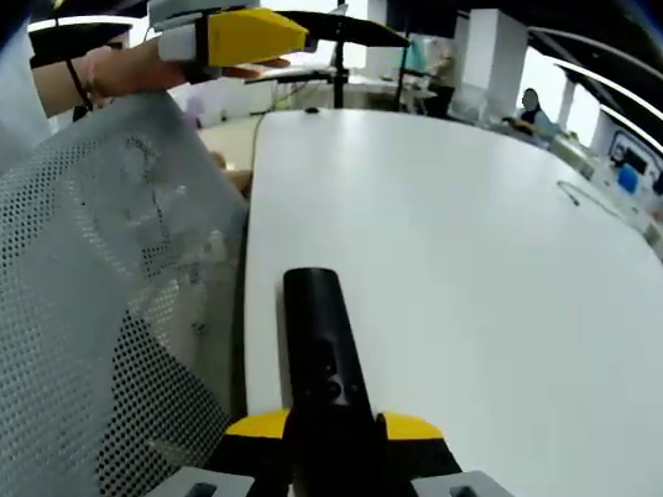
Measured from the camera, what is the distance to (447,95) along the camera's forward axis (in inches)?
74.63

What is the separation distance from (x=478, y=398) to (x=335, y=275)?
0.384 feet

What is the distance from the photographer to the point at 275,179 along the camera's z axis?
0.302 metres

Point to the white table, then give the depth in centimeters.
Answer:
[491, 289], 18.2 centimeters

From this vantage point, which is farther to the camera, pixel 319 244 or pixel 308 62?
pixel 308 62

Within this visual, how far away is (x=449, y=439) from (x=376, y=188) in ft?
0.833

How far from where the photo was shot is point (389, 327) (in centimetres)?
15.5

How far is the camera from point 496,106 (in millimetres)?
2538

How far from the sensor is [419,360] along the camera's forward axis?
0.450ft

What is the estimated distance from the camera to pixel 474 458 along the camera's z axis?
0.089 meters

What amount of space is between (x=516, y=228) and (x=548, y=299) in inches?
4.40

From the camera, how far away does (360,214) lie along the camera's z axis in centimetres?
24.9

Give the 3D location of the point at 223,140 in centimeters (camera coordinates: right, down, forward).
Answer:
(-118.7, -124.8, 258.9)

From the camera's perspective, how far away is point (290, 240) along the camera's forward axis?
21.5 centimetres

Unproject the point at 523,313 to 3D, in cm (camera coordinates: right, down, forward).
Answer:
(15.4, 4.6, 16.4)

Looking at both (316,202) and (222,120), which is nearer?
(316,202)

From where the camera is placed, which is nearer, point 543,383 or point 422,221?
point 543,383

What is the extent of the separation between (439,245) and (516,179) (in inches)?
12.98
